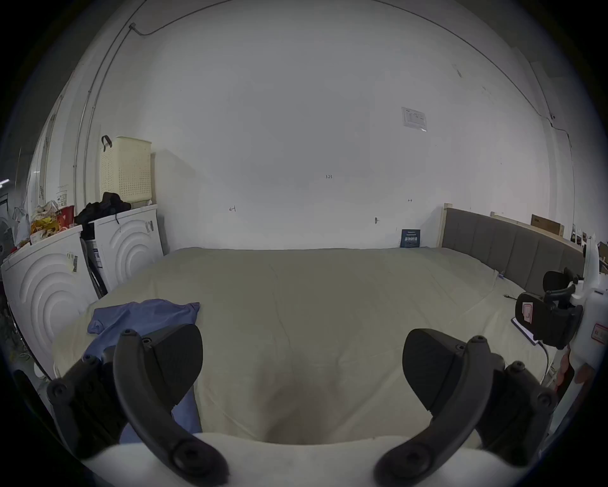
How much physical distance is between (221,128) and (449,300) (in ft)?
5.13

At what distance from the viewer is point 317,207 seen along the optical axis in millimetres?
1142

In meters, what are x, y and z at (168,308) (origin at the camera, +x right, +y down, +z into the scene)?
(-0.448, 0.213, 0.459)

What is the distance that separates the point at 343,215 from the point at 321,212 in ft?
0.48

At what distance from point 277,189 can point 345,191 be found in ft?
1.42

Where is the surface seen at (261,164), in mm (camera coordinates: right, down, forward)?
(-276, -511, 1060)

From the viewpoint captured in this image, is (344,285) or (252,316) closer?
(252,316)

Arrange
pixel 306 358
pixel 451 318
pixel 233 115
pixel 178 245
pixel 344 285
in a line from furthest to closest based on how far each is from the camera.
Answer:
pixel 178 245 > pixel 233 115 > pixel 344 285 > pixel 451 318 > pixel 306 358

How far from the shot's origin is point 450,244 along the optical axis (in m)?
1.03

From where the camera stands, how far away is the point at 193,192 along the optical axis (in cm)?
109.3

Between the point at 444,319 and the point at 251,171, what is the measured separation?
1.24 meters

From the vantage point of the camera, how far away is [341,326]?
0.46 meters

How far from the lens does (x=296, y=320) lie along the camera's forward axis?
49.1cm

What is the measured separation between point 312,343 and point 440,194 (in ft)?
4.63

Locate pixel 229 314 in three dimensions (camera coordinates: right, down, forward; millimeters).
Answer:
(-232, 216, 501)

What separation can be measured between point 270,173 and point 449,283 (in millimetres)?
1155

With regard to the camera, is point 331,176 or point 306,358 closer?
point 306,358

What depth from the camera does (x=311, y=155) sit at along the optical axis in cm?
105.1

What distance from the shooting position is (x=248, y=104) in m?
0.93

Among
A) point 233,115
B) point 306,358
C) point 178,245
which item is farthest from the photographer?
point 178,245

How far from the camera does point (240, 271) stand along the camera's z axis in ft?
2.63

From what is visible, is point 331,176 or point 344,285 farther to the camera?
point 331,176

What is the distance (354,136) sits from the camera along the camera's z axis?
101.5 cm
